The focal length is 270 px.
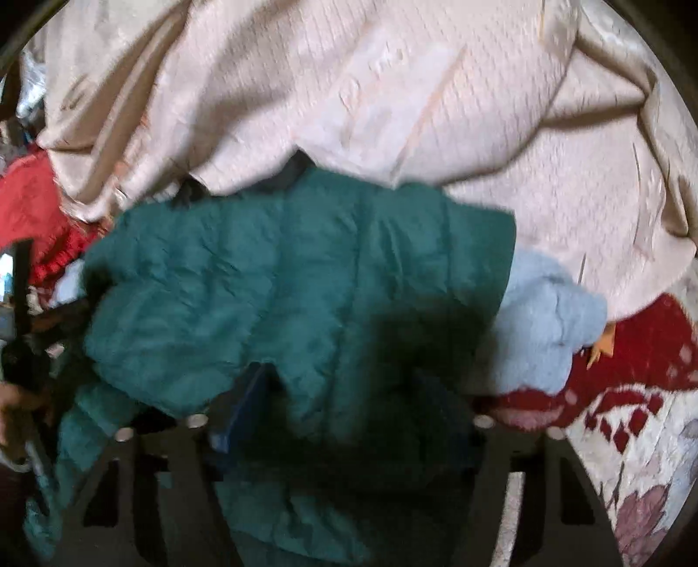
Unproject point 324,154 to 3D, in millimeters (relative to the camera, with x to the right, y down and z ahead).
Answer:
(-13, -136, 229)

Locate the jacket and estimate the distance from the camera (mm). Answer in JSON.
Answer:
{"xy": [284, 271], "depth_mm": 151}

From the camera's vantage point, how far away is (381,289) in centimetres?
13.8

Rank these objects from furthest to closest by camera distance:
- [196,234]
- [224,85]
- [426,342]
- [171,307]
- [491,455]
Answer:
[224,85] → [196,234] → [171,307] → [426,342] → [491,455]

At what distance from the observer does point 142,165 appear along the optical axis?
10.38 inches

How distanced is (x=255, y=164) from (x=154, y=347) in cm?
20.9

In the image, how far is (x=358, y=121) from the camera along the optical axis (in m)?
0.209

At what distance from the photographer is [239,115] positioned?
23.2 centimetres

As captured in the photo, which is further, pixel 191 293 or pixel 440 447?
pixel 191 293

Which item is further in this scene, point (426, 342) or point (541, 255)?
point (541, 255)

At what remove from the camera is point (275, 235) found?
0.158 m

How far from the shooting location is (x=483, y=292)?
0.432 ft

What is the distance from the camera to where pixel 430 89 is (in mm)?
173

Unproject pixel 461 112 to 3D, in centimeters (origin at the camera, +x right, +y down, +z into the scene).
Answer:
(10.3, -15.5, 16.7)

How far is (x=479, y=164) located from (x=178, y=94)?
32.6 centimetres

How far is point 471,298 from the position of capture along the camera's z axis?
0.133m

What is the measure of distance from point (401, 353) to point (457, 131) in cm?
18.7

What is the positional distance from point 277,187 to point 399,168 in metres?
0.107

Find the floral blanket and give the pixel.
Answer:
[645,457]
